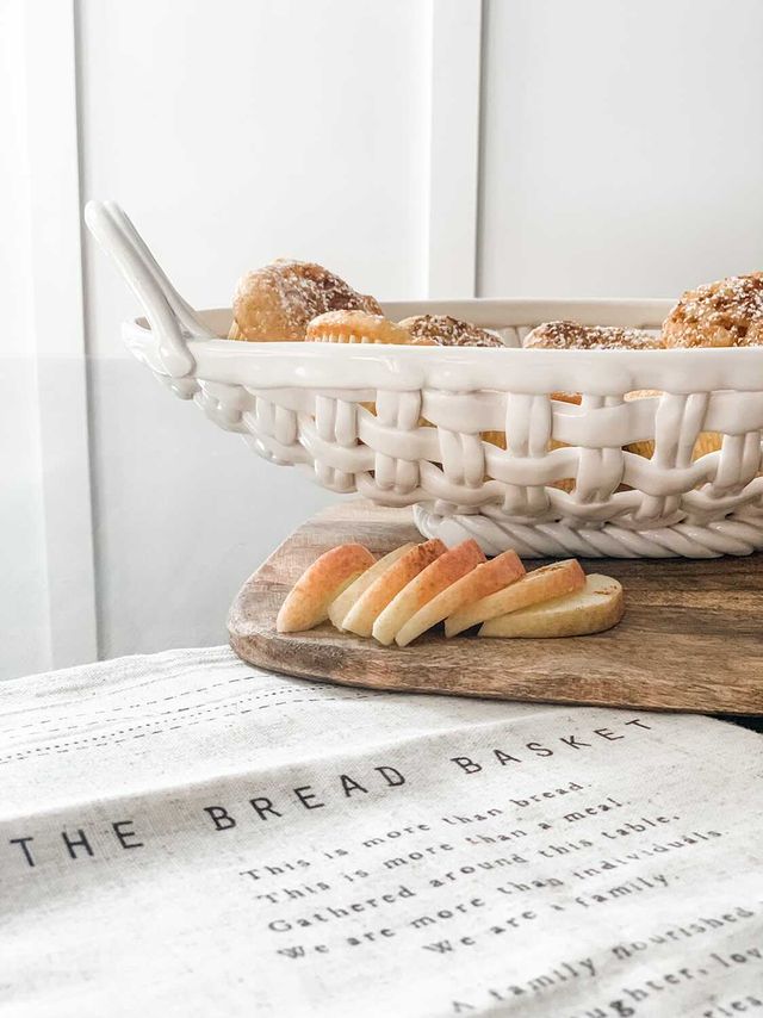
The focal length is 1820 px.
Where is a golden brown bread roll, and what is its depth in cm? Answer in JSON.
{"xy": [589, 337], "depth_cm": 92.4}
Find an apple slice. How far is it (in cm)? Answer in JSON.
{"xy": [565, 613], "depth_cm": 78.4}
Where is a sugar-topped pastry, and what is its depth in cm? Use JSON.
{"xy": [290, 300], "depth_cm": 90.7}
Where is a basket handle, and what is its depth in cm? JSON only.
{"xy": [148, 286], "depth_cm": 84.3}
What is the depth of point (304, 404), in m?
0.83
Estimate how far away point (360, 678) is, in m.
0.76
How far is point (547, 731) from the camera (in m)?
0.71
